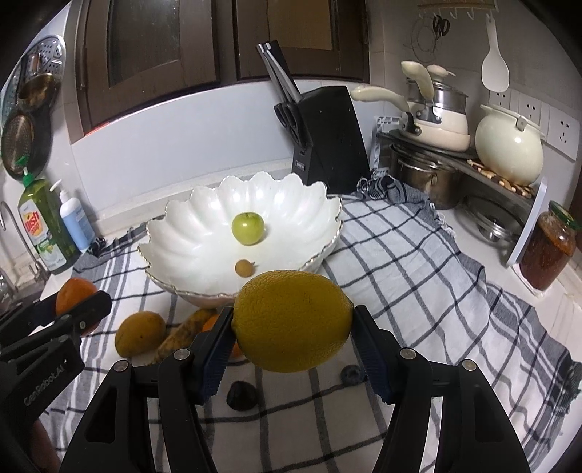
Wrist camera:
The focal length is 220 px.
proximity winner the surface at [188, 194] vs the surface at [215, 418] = surface at [215, 418]
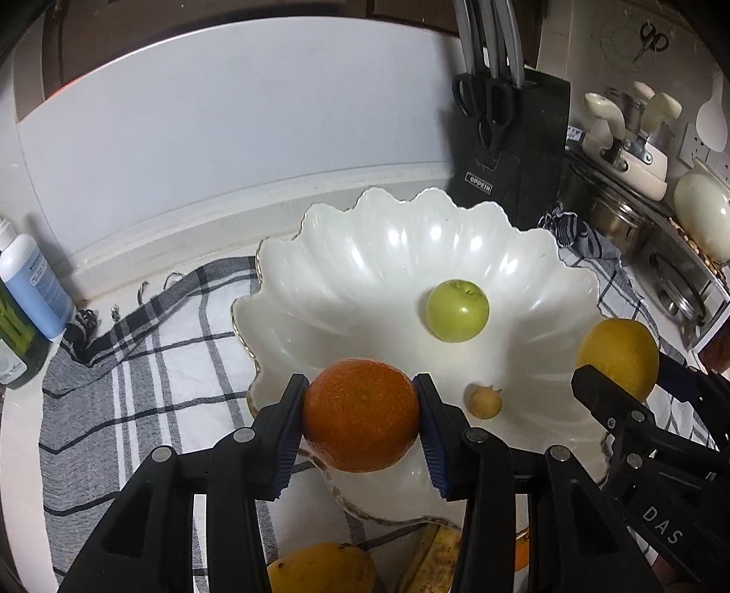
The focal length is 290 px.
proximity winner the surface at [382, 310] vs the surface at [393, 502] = surface at [393, 502]
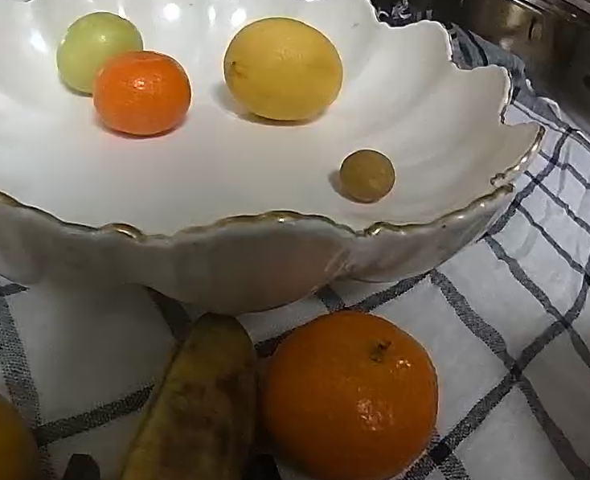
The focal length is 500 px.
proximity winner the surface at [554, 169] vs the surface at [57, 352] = surface at [57, 352]
